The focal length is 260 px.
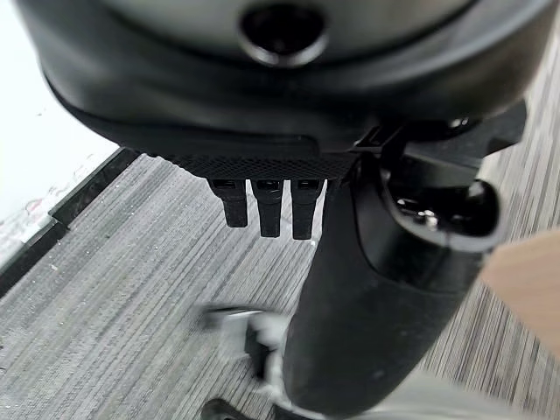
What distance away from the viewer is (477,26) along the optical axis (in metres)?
0.041

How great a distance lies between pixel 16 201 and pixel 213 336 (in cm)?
40.7

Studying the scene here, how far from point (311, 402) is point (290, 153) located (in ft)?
0.285

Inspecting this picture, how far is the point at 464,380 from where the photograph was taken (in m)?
0.617

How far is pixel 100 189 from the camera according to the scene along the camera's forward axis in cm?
54.5

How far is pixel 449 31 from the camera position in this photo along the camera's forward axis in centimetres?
4.1

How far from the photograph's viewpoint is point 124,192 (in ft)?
1.888

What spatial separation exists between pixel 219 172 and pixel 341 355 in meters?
0.071

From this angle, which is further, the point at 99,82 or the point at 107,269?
the point at 107,269

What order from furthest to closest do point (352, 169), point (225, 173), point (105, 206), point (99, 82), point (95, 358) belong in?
point (105, 206) > point (95, 358) > point (225, 173) > point (352, 169) > point (99, 82)

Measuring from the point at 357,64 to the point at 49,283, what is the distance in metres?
0.678

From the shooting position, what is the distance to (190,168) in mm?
88

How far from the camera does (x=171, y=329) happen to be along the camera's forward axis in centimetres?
53.2

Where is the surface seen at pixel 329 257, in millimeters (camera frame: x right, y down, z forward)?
(11, 11, 75)

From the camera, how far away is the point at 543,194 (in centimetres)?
83.0

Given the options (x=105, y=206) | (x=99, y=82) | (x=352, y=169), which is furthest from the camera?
(x=105, y=206)

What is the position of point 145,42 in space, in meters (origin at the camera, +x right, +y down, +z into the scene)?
(-0.023, -0.027, 0.041)

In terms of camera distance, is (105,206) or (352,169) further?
(105,206)

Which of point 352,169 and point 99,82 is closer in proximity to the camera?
point 99,82

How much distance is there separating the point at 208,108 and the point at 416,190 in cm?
5.0

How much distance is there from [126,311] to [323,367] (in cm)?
56.8

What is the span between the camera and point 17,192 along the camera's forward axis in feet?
1.375

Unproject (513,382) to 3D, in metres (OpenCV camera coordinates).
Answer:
(0.532, 0.393, 0.633)
